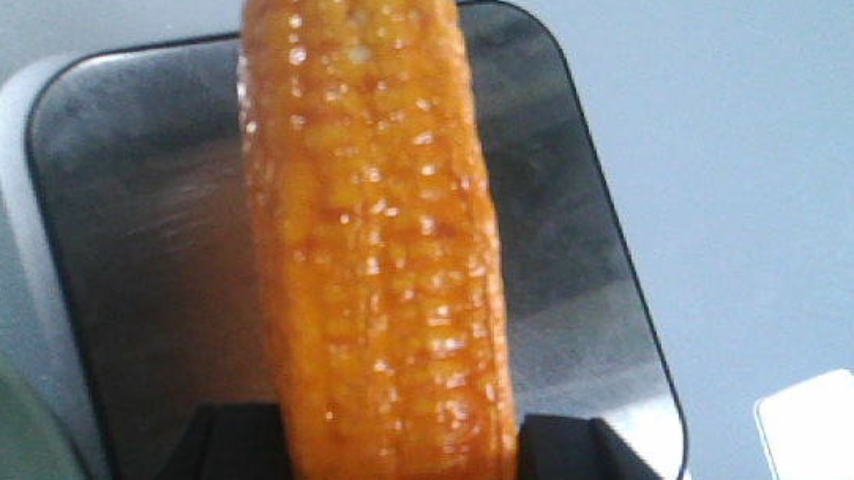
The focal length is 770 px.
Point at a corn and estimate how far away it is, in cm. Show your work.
Position in the image: (374, 218)
Edge pixels: (268, 331), (502, 309)
Size in pixels = √((502 - 268)² + (331 - 309)²) = 235 px
True size ≈ 3.1 cm
Distance from the camera = focal length × true size / size in pixels = 770 × 3.1 / 235 = 10.2 cm
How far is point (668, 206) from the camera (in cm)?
26.6
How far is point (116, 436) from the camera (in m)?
0.154
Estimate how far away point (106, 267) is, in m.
0.158
